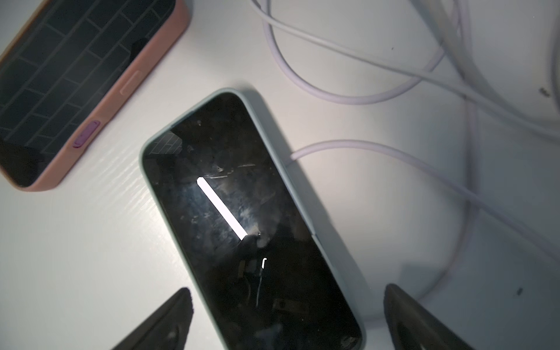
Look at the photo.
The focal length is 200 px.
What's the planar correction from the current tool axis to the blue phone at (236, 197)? Go 2.7 centimeters left and 3.2 centimeters up.
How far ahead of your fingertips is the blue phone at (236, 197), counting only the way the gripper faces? It's 3.0 centimeters.
